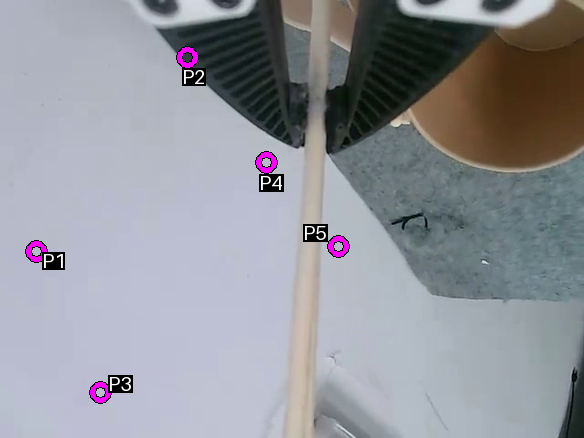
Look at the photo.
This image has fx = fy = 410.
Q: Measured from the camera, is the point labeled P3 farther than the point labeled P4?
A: no
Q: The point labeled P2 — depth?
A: 88 millimetres
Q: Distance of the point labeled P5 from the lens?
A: 458 millimetres
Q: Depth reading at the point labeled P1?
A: 295 millimetres
